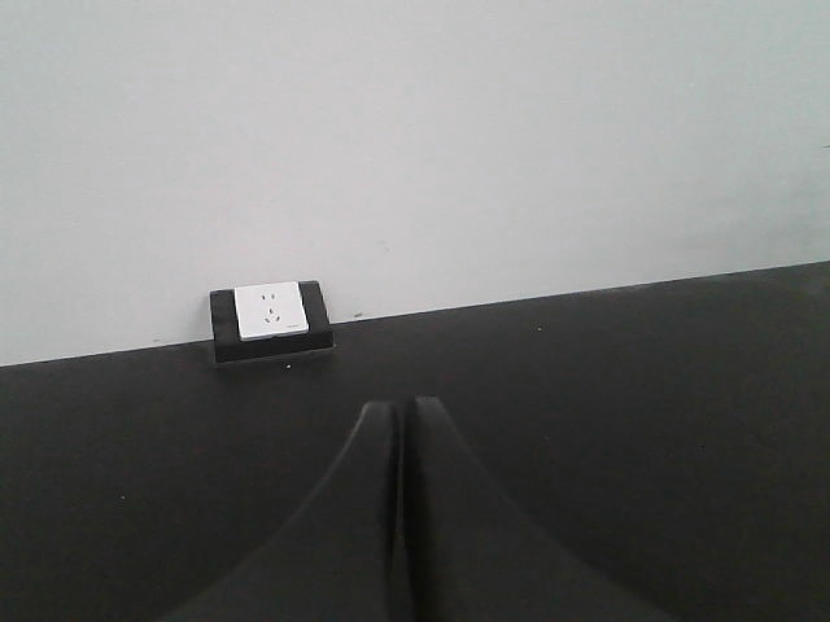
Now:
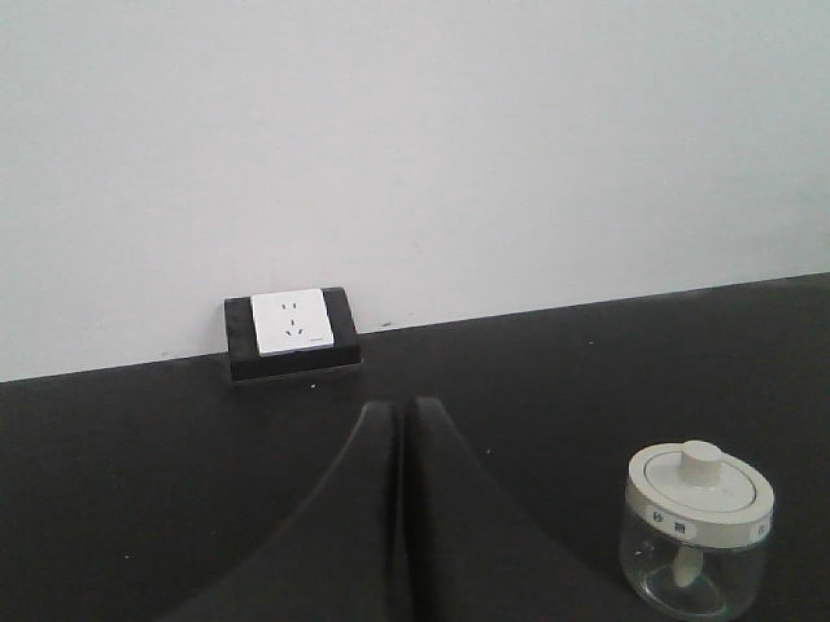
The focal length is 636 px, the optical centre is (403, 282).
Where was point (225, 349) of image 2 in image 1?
[210, 336]
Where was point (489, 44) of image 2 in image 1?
[447, 62]
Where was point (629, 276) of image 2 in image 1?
[581, 272]
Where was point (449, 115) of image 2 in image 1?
[412, 126]
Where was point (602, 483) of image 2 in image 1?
[532, 440]
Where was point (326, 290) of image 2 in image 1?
[301, 283]
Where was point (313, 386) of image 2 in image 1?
[288, 367]
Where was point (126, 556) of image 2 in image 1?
[123, 497]
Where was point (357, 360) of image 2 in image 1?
[329, 345]
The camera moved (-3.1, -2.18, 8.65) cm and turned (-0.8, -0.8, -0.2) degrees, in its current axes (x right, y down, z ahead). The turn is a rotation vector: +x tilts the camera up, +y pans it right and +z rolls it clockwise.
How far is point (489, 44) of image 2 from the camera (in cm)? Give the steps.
In image 1: (447, 62)
Lens distortion: small
Corrected for the turn = (447, 62) rotated by (0.8, 0.8, 0.2) degrees = (457, 52)
Disparity in x = 457 − 489 = -32 px
Pixels from centre = 457 − 403 = 54 px
Depth = (focal length × move right − pixels from centre × move ahead) ÷ disparity = (636 × (-3.1) − 54 × 8.65) ÷ (-32) = (-1971.6 − 467.1) ÷ (-32) = -2438.7 ÷ (-32) = 76.2 cm
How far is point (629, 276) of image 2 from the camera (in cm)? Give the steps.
In image 1: (581, 272)
Lens distortion: small
Corrected for the turn = (581, 272) rotated by (0.8, 0.8, 0.2) degrees = (591, 264)
Disparity in x = 591 − 629 = -38 px
Pixels from centre = 591 − 403 = 188 px
Depth = (focal length × move right − pixels from centre × move ahead) ÷ disparity = (636 × (-3.1) − 188 × 8.65) ÷ (-38) = (-1971.6 − 1626.2) ÷ (-38) = -3597.8 ÷ (-38) = 94.7 cm
